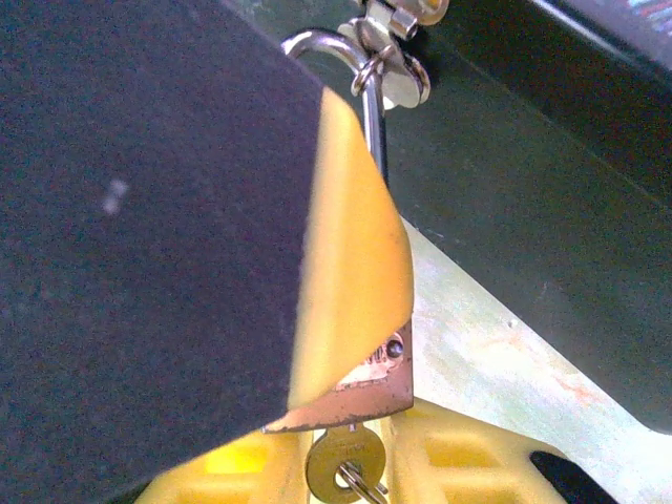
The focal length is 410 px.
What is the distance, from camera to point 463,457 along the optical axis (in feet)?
0.237

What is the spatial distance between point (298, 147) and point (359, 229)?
0.042 feet

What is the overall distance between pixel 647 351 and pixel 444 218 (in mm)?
56

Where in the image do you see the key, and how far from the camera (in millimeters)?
(342, 460), 77 millimeters

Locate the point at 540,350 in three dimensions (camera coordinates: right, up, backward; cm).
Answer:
(6.1, -3.0, -12.3)

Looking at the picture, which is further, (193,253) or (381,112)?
(381,112)

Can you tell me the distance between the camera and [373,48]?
0.268ft

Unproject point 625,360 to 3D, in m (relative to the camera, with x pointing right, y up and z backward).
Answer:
(0.071, -0.027, -0.100)

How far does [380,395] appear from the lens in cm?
7.3

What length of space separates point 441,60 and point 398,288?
0.145 feet

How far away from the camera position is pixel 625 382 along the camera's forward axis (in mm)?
107

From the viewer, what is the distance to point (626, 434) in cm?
11.6

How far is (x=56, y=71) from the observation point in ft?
0.103

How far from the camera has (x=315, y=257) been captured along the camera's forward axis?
43 mm

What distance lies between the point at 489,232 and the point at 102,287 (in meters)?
0.093

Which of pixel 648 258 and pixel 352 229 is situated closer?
pixel 352 229

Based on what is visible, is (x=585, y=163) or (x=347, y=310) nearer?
(x=347, y=310)

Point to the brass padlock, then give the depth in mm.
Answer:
[370,386], 72 mm

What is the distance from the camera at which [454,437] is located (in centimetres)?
7.1
